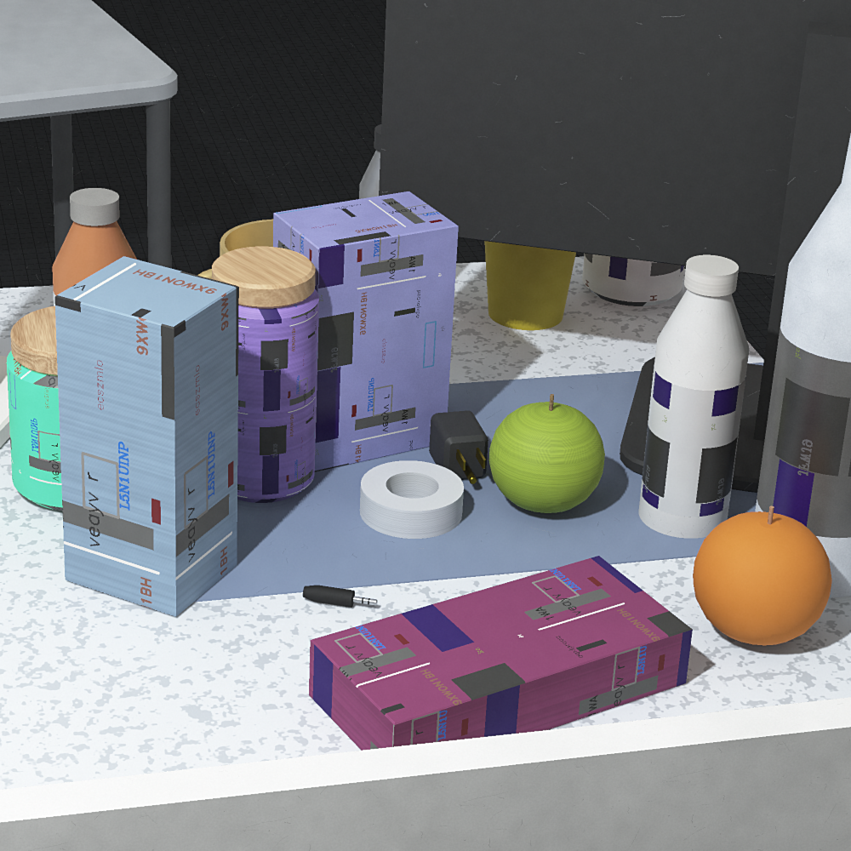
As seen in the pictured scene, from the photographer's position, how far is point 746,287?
318.8 cm

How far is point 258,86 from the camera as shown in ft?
12.791

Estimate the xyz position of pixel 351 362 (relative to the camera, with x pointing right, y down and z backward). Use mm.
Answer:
(-45, -39, -1311)

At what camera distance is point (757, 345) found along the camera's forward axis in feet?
9.861

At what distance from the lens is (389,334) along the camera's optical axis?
1.316m

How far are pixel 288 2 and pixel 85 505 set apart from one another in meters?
3.324

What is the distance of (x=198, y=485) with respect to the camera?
116.4cm

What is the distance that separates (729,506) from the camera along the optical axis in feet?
4.330

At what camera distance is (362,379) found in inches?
51.99

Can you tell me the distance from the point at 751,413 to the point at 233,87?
2.610m

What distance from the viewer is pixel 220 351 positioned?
114.9 centimetres

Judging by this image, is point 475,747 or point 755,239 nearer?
point 475,747

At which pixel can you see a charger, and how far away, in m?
(459, 444), 1.318 m

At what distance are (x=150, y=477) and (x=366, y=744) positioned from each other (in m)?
0.192

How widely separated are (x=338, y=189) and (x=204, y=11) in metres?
0.991

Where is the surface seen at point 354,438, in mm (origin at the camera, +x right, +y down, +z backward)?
(-44, 8, -1337)

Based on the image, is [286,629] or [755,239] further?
[755,239]

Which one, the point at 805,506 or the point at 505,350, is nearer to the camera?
the point at 805,506
